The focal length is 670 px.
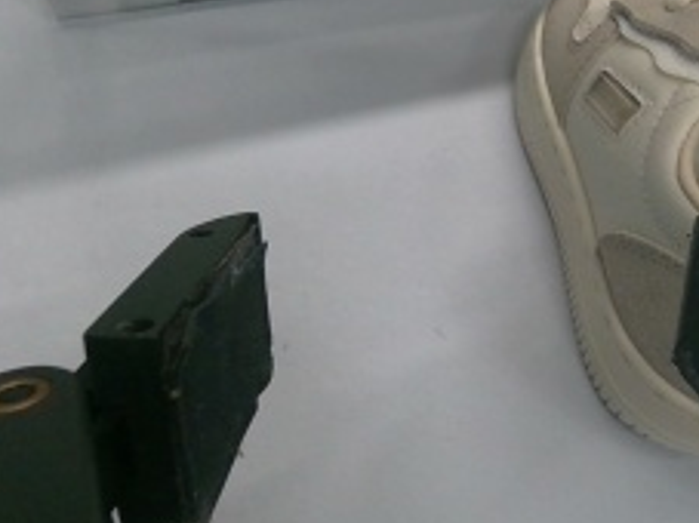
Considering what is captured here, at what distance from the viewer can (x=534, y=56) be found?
0.20 meters

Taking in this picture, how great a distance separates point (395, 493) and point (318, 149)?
99 mm

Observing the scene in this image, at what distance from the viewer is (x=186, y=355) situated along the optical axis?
3.06 inches

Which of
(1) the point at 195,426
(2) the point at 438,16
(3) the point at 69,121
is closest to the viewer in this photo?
(1) the point at 195,426

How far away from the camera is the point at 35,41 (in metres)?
0.20

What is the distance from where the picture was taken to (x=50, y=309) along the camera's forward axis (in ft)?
0.52

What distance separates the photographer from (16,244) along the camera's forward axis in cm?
16.7

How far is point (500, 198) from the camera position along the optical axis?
0.636 ft

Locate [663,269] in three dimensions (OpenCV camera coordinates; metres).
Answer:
(0.064, 0.002, 0.130)

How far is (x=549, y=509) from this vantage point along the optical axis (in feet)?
0.48

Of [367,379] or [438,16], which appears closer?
[367,379]

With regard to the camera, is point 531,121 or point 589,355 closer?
point 589,355

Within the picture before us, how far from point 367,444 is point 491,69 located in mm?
137

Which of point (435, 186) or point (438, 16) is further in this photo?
point (438, 16)

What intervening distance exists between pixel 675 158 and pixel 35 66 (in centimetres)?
17.1

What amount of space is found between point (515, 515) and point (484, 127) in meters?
0.12

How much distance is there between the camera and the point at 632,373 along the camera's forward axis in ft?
0.48

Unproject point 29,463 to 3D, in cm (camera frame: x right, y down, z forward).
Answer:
(-3.0, 1.9, 6.7)

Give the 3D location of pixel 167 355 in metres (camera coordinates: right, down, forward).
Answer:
(-0.019, 0.010, 0.076)

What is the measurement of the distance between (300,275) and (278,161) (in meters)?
0.04

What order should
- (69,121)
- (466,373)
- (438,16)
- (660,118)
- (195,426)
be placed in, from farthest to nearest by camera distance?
1. (438,16)
2. (69,121)
3. (466,373)
4. (660,118)
5. (195,426)

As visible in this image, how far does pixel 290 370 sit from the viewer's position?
0.16 metres
